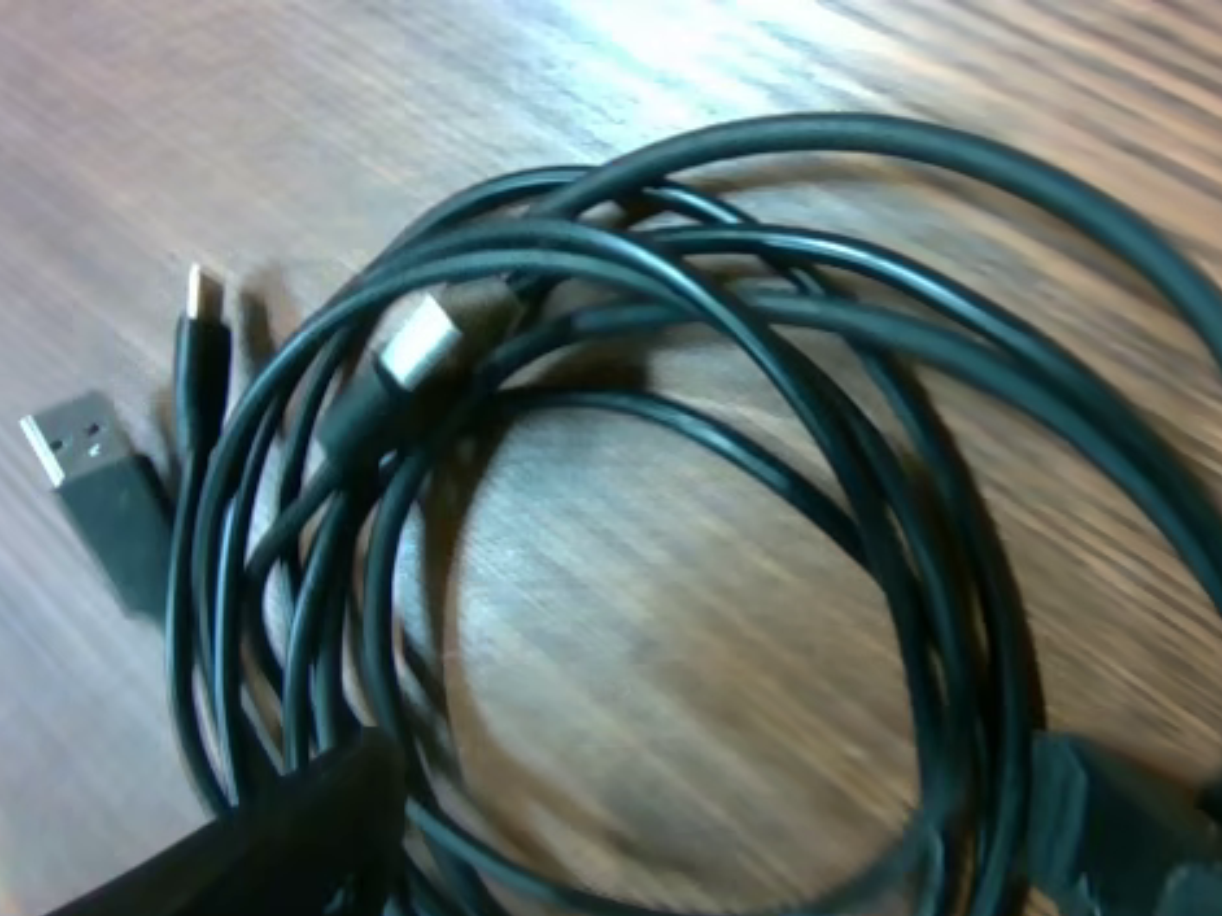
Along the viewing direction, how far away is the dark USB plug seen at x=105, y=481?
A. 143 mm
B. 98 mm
A
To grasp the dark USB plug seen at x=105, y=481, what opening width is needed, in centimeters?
1.5 cm
